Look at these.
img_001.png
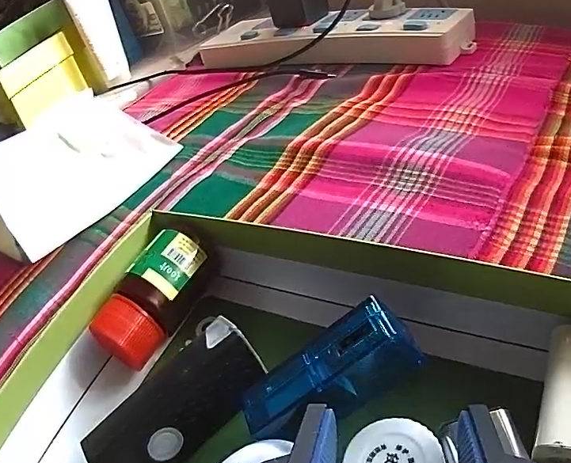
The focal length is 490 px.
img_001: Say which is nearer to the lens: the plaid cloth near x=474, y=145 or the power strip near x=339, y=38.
The plaid cloth
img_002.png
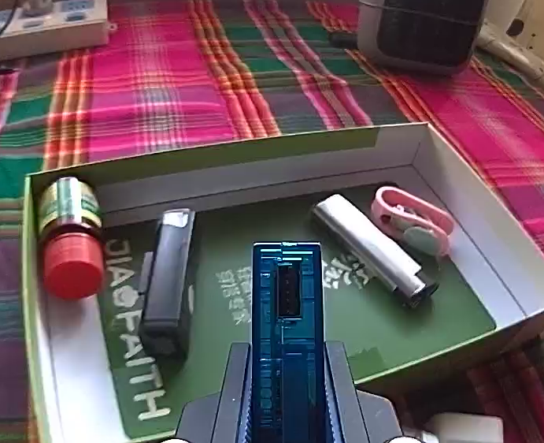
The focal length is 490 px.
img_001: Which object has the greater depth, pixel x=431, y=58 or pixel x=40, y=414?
Pixel x=431, y=58
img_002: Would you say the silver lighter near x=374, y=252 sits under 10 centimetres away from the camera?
No
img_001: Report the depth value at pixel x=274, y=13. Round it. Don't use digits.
Forty-two centimetres
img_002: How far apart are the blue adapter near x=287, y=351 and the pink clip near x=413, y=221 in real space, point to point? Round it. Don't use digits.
Seventeen centimetres
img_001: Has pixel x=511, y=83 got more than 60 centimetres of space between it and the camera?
No
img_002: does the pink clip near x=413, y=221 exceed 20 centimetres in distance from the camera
Yes
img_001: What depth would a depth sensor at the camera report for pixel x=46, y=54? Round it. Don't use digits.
Fifty-one centimetres
